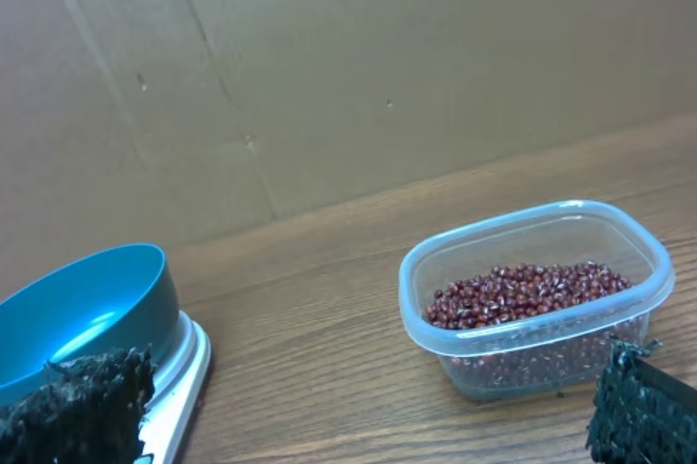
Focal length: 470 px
**Question:** After flipping this image so left swaps with right, is the white scale at pixel (183, 366) on the left or right?
**Answer:** right

**Question:** Starting from the centre of the picture, which direction leads away from the white scale at pixel (183, 366), right or left?
**Answer:** right

**Question:** In normalised coordinates running from -1 at the left edge to +1 at the right edge, is the blue bowl at pixel (100, 307)'s horizontal coordinate negative or positive?
**Answer:** negative

